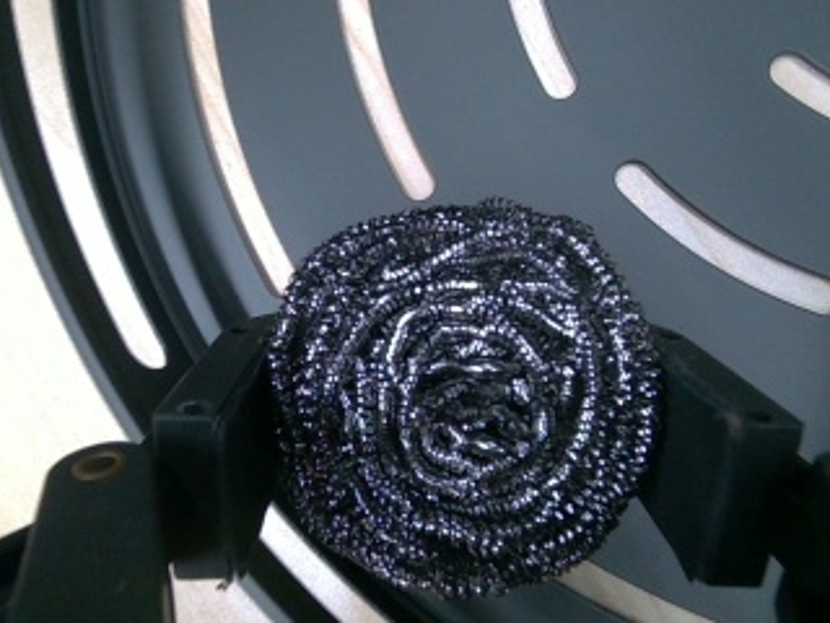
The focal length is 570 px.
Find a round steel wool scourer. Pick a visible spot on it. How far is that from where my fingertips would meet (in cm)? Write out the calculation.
Where the fingertips would meet: pixel (435, 344), depth ~ 11.2 cm
Round steel wool scourer: pixel (465, 362), depth ~ 7.1 cm
Ahead = object depth - fingertip depth = 7.1 - 11.2 = -4.1 cm
Right of the fingertips ~ 0.1 cm
Down from the fingertips ~ 0.0 cm
Total distance = sqrt(ahead**2 + right**2 + down**2) = sqrt((-4.1)**2 + 0.1**2 + 0.0**2) = 4.1 cm
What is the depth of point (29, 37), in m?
0.150
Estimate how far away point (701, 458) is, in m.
0.071
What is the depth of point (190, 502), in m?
0.067
